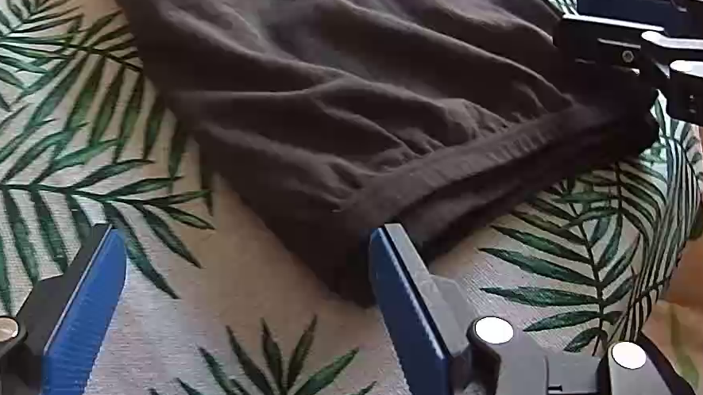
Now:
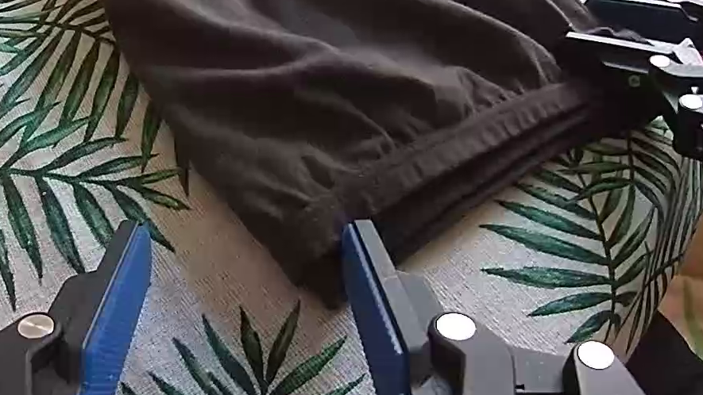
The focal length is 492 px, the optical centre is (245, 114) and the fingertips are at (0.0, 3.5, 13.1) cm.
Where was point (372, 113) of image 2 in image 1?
[391, 129]
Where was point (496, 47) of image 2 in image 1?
[496, 86]
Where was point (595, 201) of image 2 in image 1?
[585, 228]
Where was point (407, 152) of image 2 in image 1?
[426, 161]
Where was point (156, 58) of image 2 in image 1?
[184, 83]
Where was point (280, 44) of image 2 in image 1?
[301, 72]
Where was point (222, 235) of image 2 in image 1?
[244, 253]
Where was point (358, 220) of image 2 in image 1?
[388, 223]
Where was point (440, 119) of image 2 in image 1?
[450, 139]
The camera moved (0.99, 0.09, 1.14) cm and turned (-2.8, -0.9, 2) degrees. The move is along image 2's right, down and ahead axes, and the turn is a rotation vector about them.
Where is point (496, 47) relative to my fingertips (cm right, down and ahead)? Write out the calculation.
In image 1: (496, 86)
Lens distortion: too large to triangulate
Depth ≈ 16.1 cm
Right of the camera ≈ 9.1 cm
Down from the camera ≈ -2.4 cm
Offset = (right, down, depth) − fingertips = (9.1, -2.4, 16.1) − (0.0, 3.5, 13.1) = (9.1, -5.9, 3.0) cm
Would the fingertips close on that exact spot? no
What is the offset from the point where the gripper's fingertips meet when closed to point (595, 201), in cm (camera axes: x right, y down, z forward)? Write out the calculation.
In image 1: (585, 228)
Lens distortion: too large to triangulate
Depth ≈ 13.6 cm
Right of the camera ≈ 12.1 cm
Down from the camera ≈ 3.0 cm
Offset = (right, down, depth) − fingertips = (12.1, 3.0, 13.6) − (0.0, 3.5, 13.1) = (12.1, -0.5, 0.5) cm
Would the fingertips close on that exact spot? no
